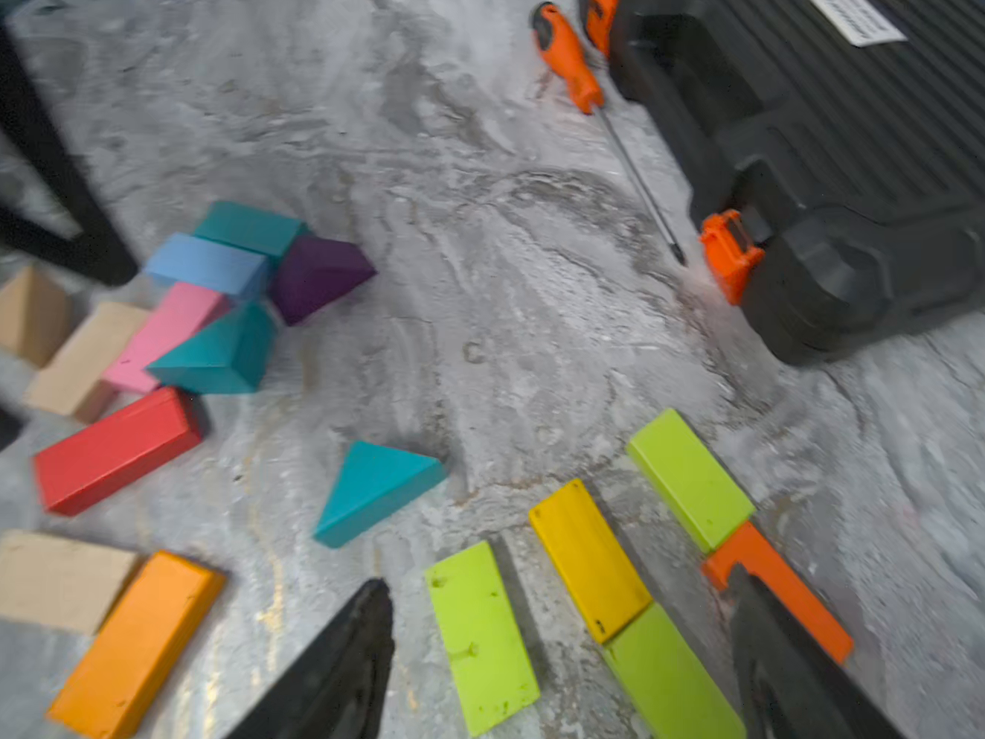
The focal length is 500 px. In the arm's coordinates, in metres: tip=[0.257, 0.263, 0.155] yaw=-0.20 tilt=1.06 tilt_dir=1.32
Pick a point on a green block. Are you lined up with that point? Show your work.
Green block: at (495, 680)
Going straight down, the gripper lands at: (537, 648)
Offset right in the picture ≈ -0.017 m
Offset up in the picture ≈ -0.011 m
Picture right, in the arm's axes = (cos(yaw), sin(yaw)) = (cos(-0.20), sin(-0.20)) = (0.980, -0.199)
Picture up, in the arm's axes = (-sin(yaw), cos(yaw)) = (0.199, 0.980)
Move = offset right × picture right + offset up × picture up = -0.017 × (0.980, -0.199) + (-0.011) × (0.199, 0.980) = (-0.019, -0.007) m
Goal = tip + move = (0.257, 0.263) + (-0.019, -0.007) = (0.238, 0.256) m
Distance to move = √((-0.019)² + (-0.007)²) = 0.02025 m
Lined up (within 0.02 m)? 0.02025 ≥ 0.02, so no
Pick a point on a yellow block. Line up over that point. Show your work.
Yellow block: at (590, 560)
Going straight down, the gripper lands at: (537, 648)
Offset right in the picture ≈ 0.021 m
Offset up in the picture ≈ 0.032 m
Picture right, in the arm's axes = (cos(yaw), sin(yaw)) = (cos(-0.20), sin(-0.20)) = (0.980, -0.199)
Picture up, in the arm's axes = (-sin(yaw), cos(yaw)) = (0.199, 0.980)
Move = offset right × picture right + offset up × picture up = 0.021 × (0.980, -0.199) + 0.032 × (0.199, 0.980) = (0.027, 0.027) m
Goal = tip + move = (0.257, 0.263) + (0.027, 0.027) = (0.284, 0.290) m
Distance to move = √(0.027² + 0.027²) = 0.038 m
Already lined up (within 0.02 m)? 0.038 ≥ 0.02, so no
